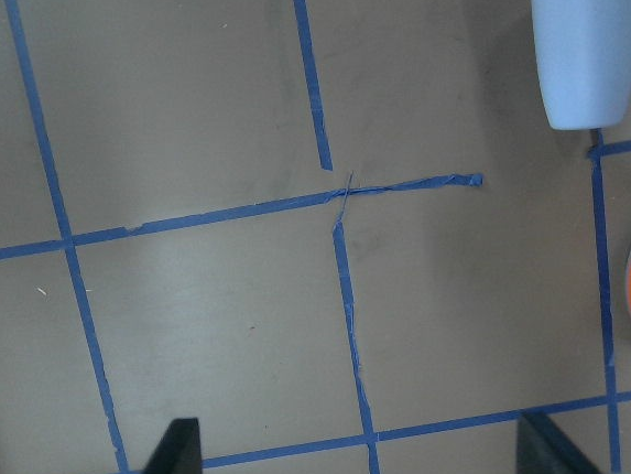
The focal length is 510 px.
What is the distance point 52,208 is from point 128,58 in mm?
149

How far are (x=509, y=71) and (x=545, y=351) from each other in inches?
10.20

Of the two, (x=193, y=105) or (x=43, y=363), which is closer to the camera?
(x=193, y=105)

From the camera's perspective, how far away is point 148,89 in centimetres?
44.3

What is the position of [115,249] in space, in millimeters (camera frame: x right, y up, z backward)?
(-182, -12, -465)

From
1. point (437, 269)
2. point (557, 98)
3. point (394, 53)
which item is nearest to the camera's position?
point (557, 98)

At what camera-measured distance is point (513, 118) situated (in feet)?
1.474

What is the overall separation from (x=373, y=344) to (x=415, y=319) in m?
0.046

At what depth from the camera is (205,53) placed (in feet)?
1.439

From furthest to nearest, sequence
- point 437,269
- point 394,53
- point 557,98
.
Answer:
point 437,269 > point 394,53 > point 557,98

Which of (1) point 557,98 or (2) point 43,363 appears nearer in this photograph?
(1) point 557,98

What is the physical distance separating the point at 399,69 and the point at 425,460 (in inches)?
14.51

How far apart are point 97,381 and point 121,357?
3.5 centimetres

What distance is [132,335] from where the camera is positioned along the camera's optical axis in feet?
1.569

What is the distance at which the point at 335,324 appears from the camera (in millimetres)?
477

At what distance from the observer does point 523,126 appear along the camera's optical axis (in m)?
0.450

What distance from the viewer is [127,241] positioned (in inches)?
18.27

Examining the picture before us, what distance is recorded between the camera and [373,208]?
1.510 feet

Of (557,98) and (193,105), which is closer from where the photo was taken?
(557,98)

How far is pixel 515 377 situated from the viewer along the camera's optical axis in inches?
19.12

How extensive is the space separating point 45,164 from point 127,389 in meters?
0.220

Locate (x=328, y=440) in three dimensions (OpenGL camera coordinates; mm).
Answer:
(13, -198, -496)

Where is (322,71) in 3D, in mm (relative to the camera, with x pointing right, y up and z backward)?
(6, 143, -441)
